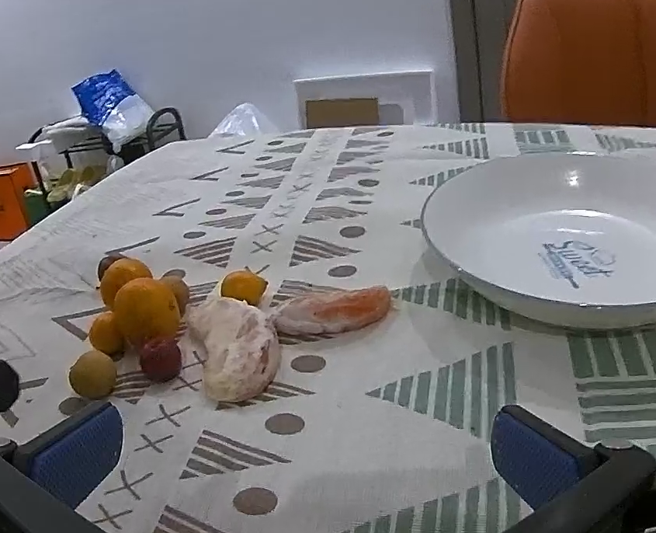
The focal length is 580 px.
far object point <412, 360> vs the bowl at <583, 238>	bowl at <583, 238>
far object the pomelo at <239, 351> vs point <447, 64>	point <447, 64>
far object point <307, 78> vs point <79, 391>	point <307, 78>
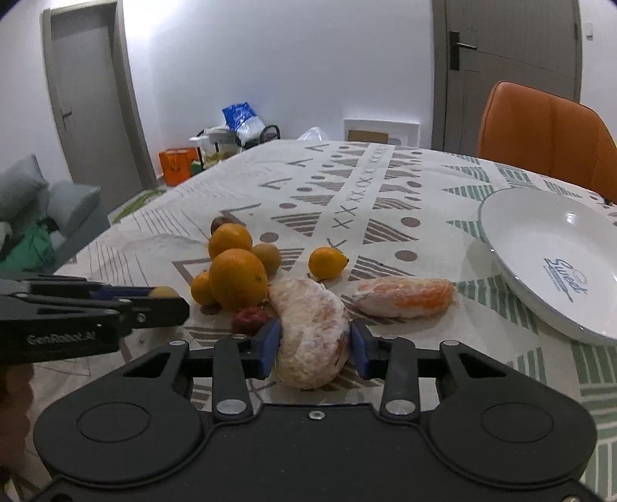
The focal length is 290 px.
far object the large orange at <238, 278> vs point <231, 136>	point <231, 136>
far object the tablecloth at <386, 201> vs the small red fruit at <250, 319>	tablecloth
far object point <259, 240> vs the big peeled segment at <312, 332>	point <259, 240>
